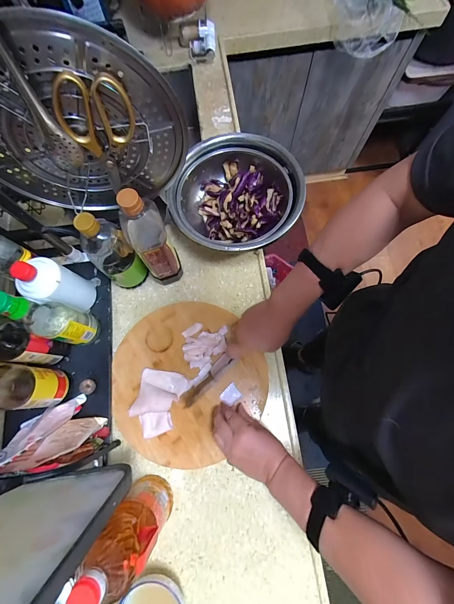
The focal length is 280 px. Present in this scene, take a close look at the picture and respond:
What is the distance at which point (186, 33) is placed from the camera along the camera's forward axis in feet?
2.74

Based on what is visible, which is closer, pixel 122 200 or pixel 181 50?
pixel 122 200

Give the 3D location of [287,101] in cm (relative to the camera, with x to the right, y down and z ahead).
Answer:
(26.3, -87.1, 119.1)

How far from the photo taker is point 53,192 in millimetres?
477

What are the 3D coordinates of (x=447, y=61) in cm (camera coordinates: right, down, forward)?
(85.2, -93.4, 106.5)

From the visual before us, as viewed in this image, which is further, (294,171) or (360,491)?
(294,171)

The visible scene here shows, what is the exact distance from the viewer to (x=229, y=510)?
0.53 meters

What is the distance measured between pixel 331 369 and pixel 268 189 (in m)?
0.43

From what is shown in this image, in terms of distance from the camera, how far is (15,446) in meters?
0.44

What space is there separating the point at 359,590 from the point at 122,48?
0.64 metres

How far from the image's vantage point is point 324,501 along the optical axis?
39.1 centimetres

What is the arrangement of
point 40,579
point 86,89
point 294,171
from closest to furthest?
point 40,579
point 86,89
point 294,171

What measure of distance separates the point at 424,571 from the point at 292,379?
3.626 feet

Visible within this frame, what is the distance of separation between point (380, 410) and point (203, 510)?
0.40m

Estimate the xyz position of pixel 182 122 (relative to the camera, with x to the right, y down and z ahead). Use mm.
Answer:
(-66, -270, 409)

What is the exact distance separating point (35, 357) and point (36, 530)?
260 millimetres

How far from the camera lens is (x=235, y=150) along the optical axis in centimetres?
65.2

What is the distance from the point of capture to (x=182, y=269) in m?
0.67

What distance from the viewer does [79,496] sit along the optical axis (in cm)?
39.8

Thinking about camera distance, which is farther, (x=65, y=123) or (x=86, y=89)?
(x=65, y=123)

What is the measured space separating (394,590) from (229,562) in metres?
0.33

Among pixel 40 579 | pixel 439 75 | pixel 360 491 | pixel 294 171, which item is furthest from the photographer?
pixel 439 75

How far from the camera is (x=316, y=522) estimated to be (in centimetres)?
37.9
